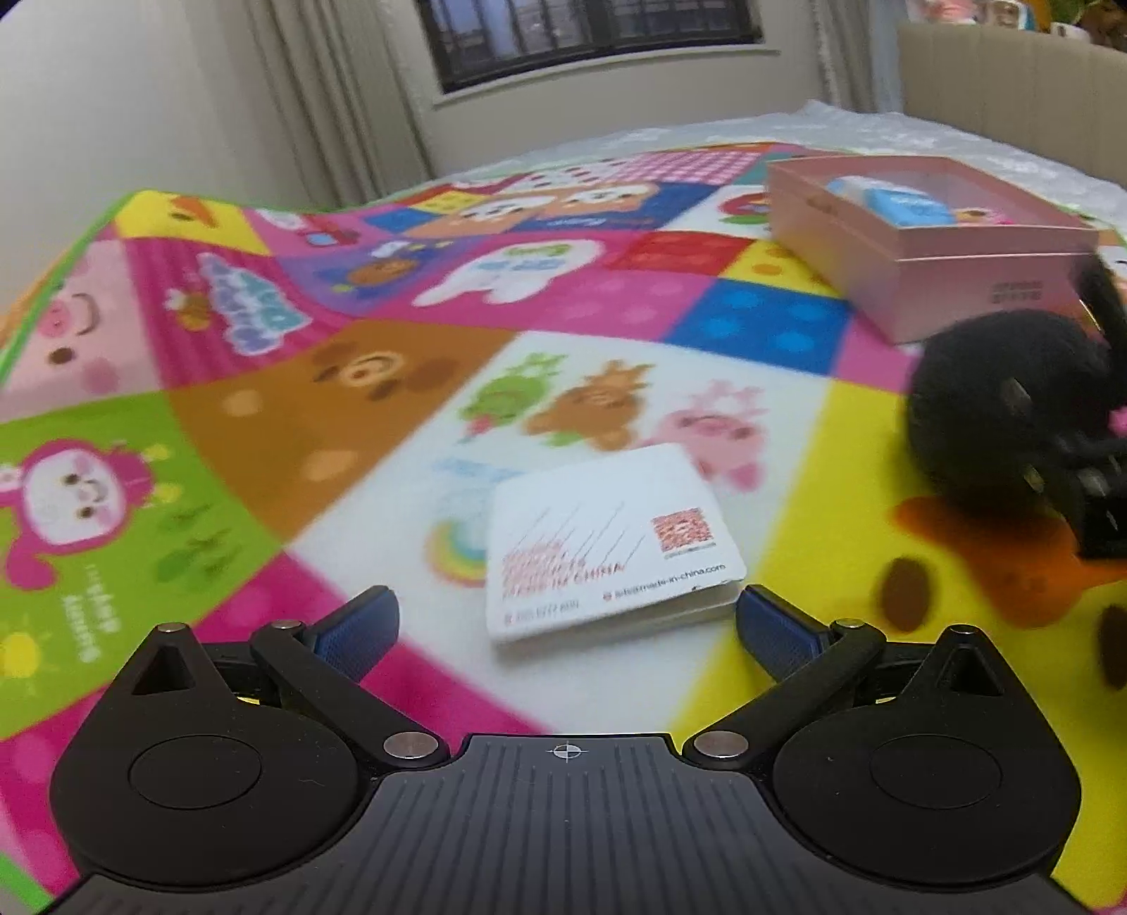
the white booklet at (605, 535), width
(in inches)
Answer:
About 3.1 in, judging by the image.
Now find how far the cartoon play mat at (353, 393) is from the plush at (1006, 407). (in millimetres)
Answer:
Close to 348 mm.
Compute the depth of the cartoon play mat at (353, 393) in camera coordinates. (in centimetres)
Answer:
Roughly 32.7 cm.
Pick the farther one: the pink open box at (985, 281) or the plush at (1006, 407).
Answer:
My answer is the pink open box.
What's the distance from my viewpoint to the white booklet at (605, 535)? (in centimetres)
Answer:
The camera is 17.0 cm from the white booklet at (605, 535).
